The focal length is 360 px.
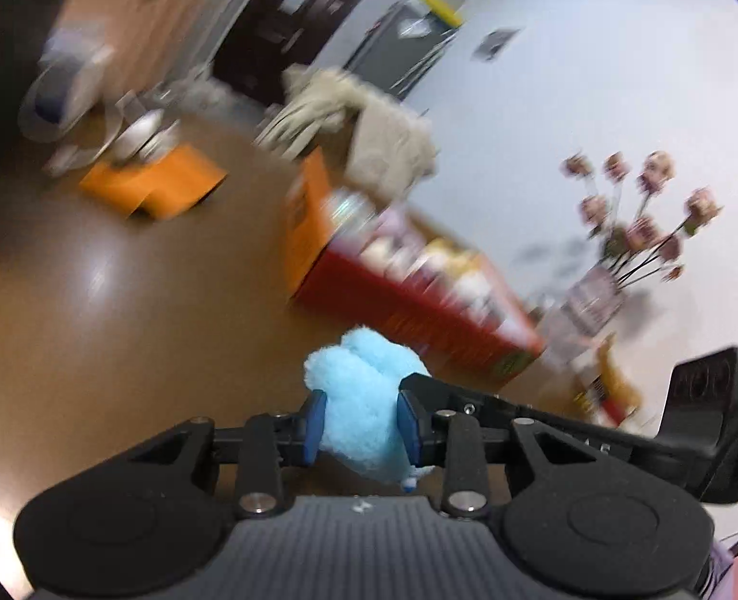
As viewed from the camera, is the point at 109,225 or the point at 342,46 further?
the point at 342,46

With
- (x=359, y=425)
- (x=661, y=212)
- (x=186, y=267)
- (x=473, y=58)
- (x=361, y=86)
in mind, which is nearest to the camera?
(x=359, y=425)

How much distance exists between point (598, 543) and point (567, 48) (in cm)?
197.8

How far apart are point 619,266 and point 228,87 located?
4.454 m

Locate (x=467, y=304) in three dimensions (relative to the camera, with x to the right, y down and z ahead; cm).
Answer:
(13.6, 0.6, 48.2)

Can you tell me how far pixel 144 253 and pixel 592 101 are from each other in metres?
1.524

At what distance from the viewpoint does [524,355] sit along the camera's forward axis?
409 millimetres

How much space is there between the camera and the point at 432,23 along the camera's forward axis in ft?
7.458

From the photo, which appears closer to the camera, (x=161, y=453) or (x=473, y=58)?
(x=161, y=453)

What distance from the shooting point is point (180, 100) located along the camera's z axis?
2648 millimetres

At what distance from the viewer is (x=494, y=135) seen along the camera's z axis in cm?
152.3

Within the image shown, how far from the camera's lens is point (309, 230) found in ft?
1.019

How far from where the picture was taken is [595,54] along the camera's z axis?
1.061 m

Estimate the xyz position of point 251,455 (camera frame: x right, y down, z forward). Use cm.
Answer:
(-2.8, 3.6, 7.5)

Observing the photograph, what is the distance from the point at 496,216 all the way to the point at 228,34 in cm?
414.3

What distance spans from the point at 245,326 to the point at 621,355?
887 millimetres

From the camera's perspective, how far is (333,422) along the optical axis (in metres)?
0.139

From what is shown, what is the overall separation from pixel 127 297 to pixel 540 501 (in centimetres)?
23.6

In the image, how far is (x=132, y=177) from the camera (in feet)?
0.875

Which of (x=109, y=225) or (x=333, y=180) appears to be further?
(x=333, y=180)

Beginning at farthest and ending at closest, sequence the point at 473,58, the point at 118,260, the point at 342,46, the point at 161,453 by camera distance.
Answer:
the point at 342,46 > the point at 473,58 > the point at 118,260 > the point at 161,453

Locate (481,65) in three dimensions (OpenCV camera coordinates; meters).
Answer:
(0.720, -1.504, 1.853)

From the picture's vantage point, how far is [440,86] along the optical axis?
2230 millimetres
